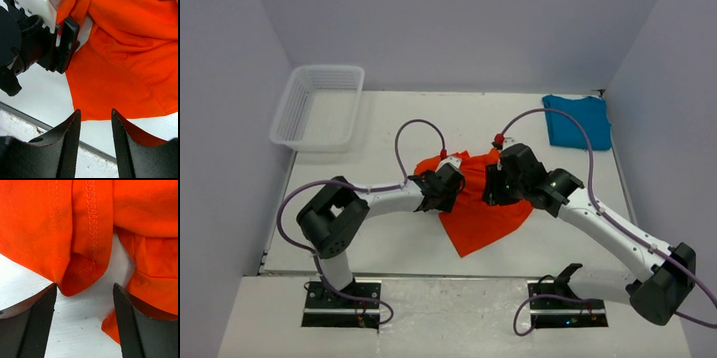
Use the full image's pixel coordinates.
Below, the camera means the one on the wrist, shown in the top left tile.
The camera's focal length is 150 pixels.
When the spot at (x=60, y=91) and the spot at (x=145, y=61) are compared by camera distance, the farther is the spot at (x=60, y=91).
Out of the spot at (x=22, y=98) and the spot at (x=96, y=81), closest to the camera is the spot at (x=96, y=81).
Taking depth into account, the spot at (x=145, y=61) and the orange shirt seen at (x=139, y=67) are 14 mm apart.
The estimated depth of the orange shirt seen at (x=139, y=67) from the camera is 270 mm.
In this image, the depth of the spot at (x=49, y=82) is roughly 355 mm.
The Euclidean distance from the spot at (x=49, y=82) to the spot at (x=114, y=100) measures 162 mm.
The spot at (x=97, y=166) has a depth from the camera of 344 mm.
In this image, the depth of the spot at (x=114, y=100) is roughly 304 mm.
